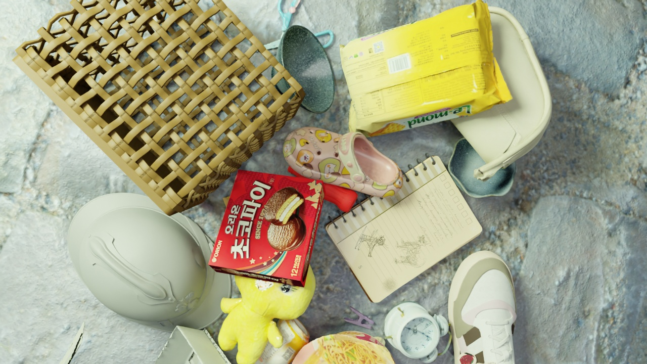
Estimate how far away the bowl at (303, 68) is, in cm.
71.8
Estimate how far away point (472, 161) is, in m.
0.735
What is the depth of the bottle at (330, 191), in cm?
74.0
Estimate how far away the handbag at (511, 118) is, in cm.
74.3
